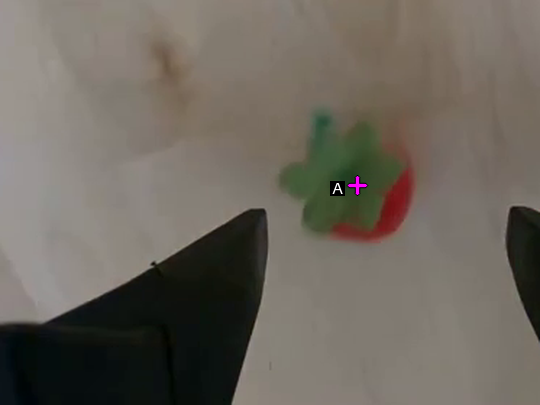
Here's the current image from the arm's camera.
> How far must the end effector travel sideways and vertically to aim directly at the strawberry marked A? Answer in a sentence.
Correction is 0.6 cm left and 0.3 cm up.
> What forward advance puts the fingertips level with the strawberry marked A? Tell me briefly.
Roughly 1.5 cm ahead of the tips.
